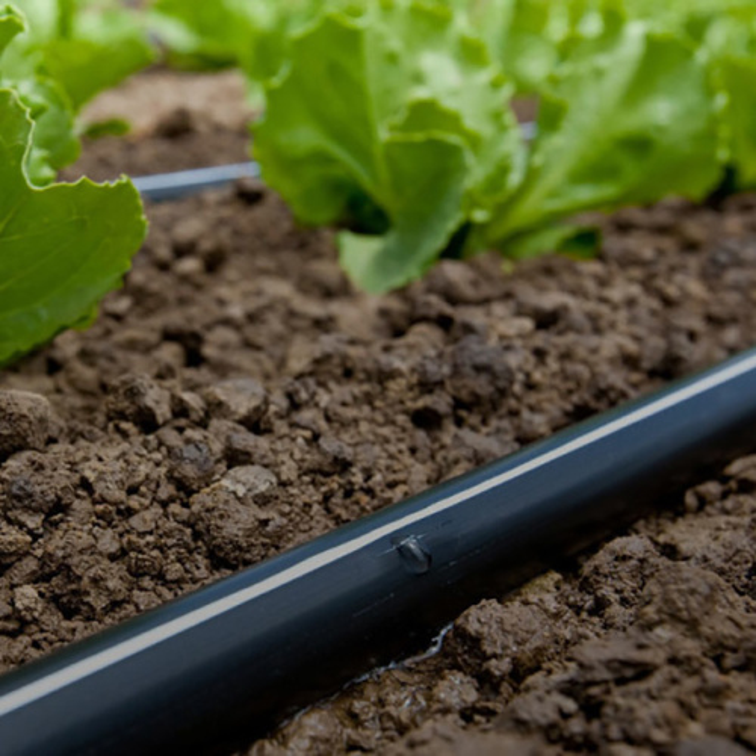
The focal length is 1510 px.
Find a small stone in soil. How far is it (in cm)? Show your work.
Location: (238, 401)
Opposite edges: (203, 395), (266, 405)
Apparent size = sqrt((266 - 203)^2 + (405 - 395)^2) = 64 px
Actual size: about 1.5 cm
Distance from the camera = focal length * actual size / apparent size = 1510 * 1.5 / 64 = 35.4 cm
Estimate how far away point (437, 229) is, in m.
0.417
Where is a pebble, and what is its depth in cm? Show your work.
Location: (139, 402)
Opposite edges: (111, 390), (171, 413)
Apparent size = sqrt((171 - 111)^2 + (413 - 390)^2) = 64 px
Actual size: about 1.5 cm
Distance from the camera = focal length * actual size / apparent size = 1510 * 1.5 / 64 = 35.4 cm
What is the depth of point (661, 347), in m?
0.410
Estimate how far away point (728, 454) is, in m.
0.367
